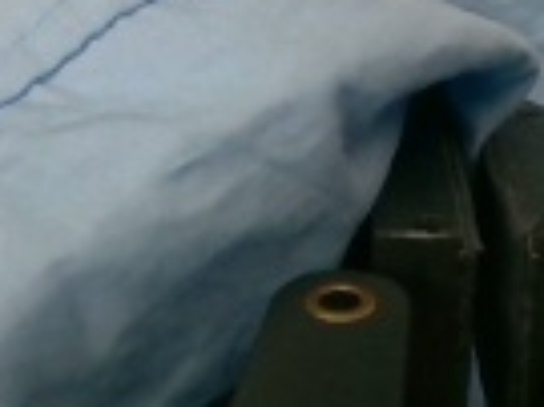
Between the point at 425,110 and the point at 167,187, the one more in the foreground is the point at 167,187.
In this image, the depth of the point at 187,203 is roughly 7.6 cm.
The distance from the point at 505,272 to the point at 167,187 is 3.2 cm.
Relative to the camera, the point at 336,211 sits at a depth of 8.2 cm.
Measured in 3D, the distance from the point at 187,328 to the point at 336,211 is 1.7 cm.
